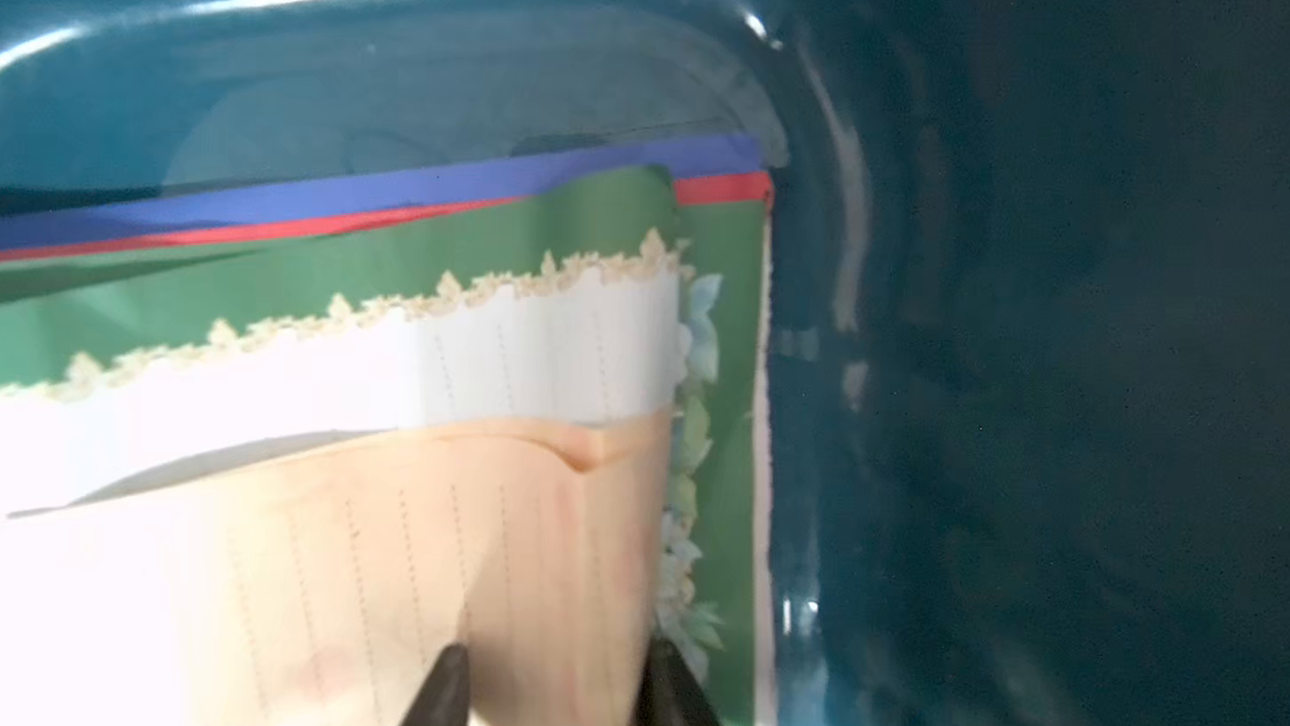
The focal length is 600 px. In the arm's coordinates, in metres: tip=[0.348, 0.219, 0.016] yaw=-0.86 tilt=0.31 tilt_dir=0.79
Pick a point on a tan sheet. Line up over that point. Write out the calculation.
Tan sheet: pixel (410, 554)
Going straight down, the gripper lands at: (566, 679)
Offset right in the image ~ -0.022 m
Offset up in the image ~ 0.024 m
Image right, in the arm's axes = (cos(yaw), sin(yaw)) = (cos(-0.86), sin(-0.86)) = (0.652, -0.758)
Image up, in the arm's axes = (-sin(yaw), cos(yaw)) = (0.758, 0.652)
Move = offset right * image right + offset up * image up = -0.022 * (0.652, -0.758) + 0.024 * (0.758, 0.652) = (0.004, 0.032) m
Goal = tip + move = (0.348, 0.219) + (0.004, 0.032) = (0.352, 0.251) m
Length of the move = sqrt(0.004**2 + 0.032**2) = 0.032 m
Lined up already (within 0.02 m)? 0.032 >= 0.02, so no
